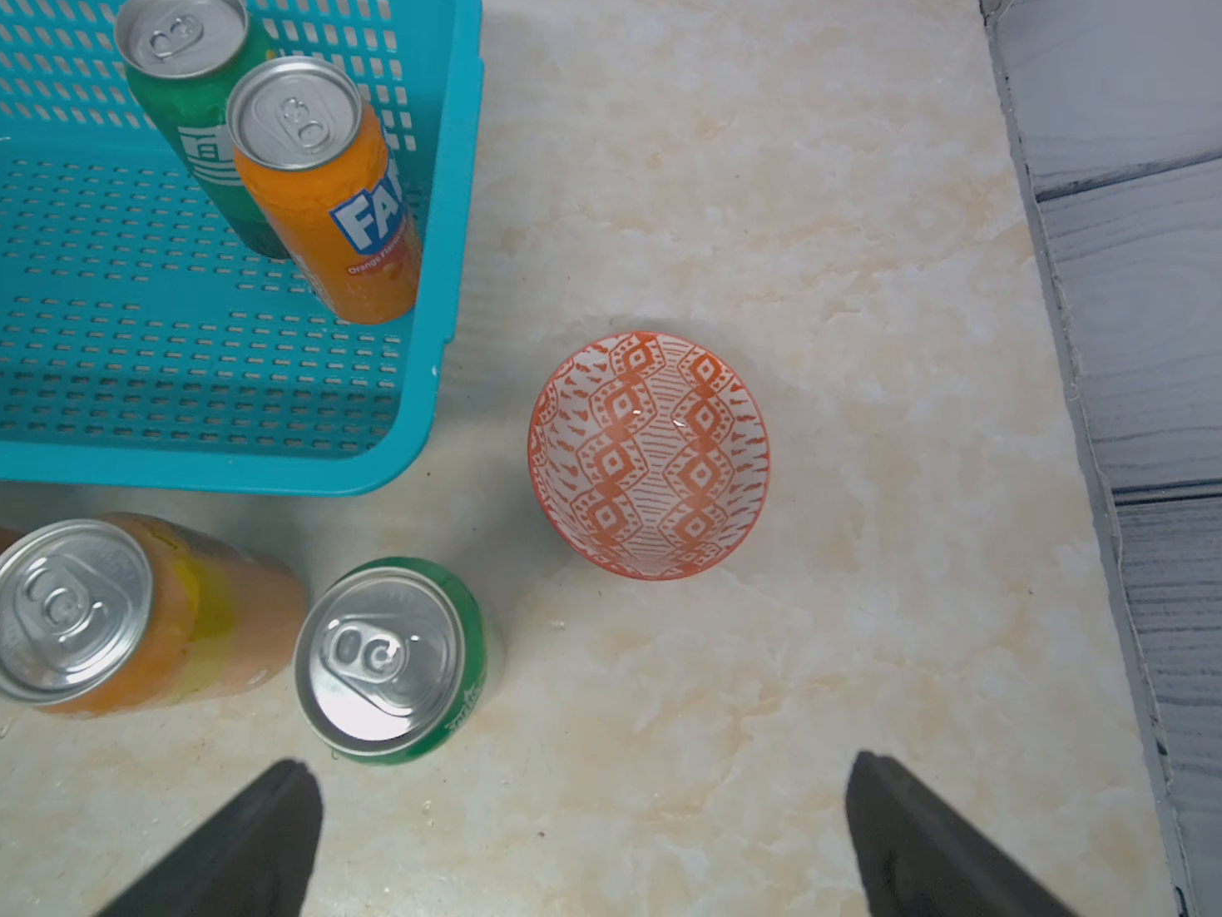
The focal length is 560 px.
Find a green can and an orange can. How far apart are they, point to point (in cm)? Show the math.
Green can: at (195, 91), depth: about 23.7 cm
Orange can: at (326, 186), depth: about 23.1 cm
Offset in the image plane: about 7.1 cm
Depth offset = 23.7 - 23.1 = 0.6 cm
Distance = sqrt(offset in the image plane^2 + depth offset^2) = sqrt(7.1^2 + 0.6^2) = 7.1 cm
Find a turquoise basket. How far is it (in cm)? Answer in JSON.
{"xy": [15, 350], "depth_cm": 31.3}
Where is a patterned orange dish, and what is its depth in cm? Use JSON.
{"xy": [650, 453], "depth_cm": 31.0}
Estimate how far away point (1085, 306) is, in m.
0.365
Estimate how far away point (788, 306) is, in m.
0.353
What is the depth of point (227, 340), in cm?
32.2
